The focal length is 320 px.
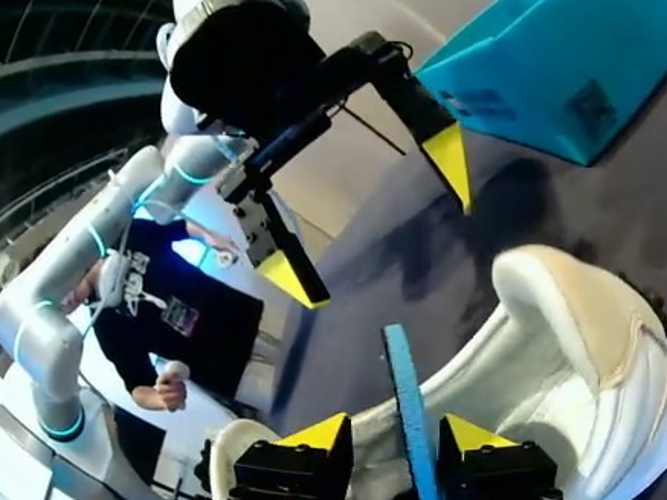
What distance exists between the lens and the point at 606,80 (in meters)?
0.175

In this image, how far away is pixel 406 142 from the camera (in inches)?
59.76

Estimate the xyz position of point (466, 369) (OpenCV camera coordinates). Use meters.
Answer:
(0.054, 0.049, 0.118)

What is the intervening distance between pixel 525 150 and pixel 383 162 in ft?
4.263

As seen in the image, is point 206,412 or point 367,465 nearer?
point 367,465

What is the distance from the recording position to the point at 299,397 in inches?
18.99

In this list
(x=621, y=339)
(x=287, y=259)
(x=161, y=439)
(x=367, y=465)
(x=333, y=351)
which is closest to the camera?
(x=621, y=339)

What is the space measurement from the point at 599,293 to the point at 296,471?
3.75 inches

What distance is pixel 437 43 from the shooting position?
1381 millimetres

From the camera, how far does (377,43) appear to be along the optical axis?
14.4 cm

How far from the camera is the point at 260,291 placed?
211.1 centimetres

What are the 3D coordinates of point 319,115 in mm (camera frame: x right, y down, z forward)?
(-11, -79, 178)

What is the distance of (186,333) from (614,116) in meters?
1.061

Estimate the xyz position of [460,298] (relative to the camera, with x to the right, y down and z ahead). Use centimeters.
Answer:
(11.7, 4.4, 28.0)

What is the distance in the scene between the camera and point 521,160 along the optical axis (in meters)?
0.317

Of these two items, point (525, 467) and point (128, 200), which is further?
point (128, 200)

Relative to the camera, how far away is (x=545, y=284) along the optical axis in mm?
69

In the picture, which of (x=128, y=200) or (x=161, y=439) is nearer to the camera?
(x=128, y=200)

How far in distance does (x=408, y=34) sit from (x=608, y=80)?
1536mm

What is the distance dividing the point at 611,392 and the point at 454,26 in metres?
1.881

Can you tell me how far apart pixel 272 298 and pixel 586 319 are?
2.137m

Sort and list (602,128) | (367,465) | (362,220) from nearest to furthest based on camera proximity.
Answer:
(367,465), (602,128), (362,220)

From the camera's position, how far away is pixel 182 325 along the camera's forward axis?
35.11 inches
